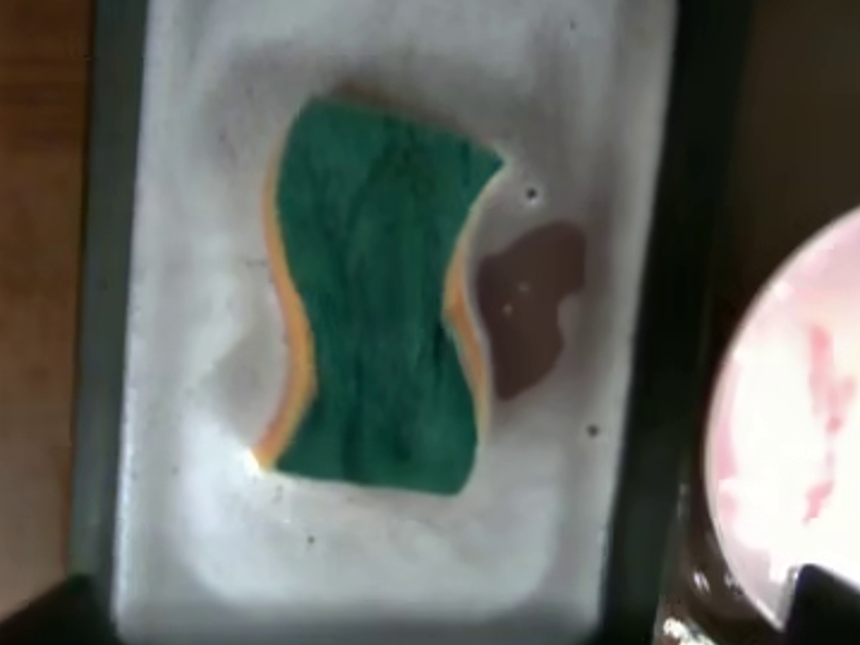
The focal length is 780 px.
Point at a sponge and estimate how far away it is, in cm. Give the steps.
Pixel: (379, 183)
Edge pixels: (364, 485), (388, 114)
Apparent span = sqrt((388 - 364)^2 + (485 - 114)^2) = 372 px
Actual span: about 11.3 cm
Distance = focal length * actual span / apparent span = 780 * 11.3 / 372 = 23.7 cm
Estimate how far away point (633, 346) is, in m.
0.28
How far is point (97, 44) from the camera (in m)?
0.23
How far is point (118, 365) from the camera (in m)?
0.25
